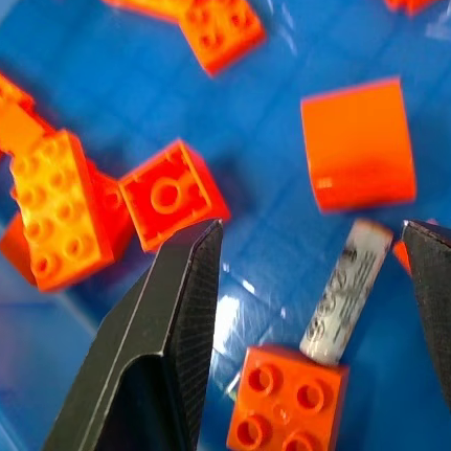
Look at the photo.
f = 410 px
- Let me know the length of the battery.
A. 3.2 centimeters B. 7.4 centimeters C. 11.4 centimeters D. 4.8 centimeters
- D.
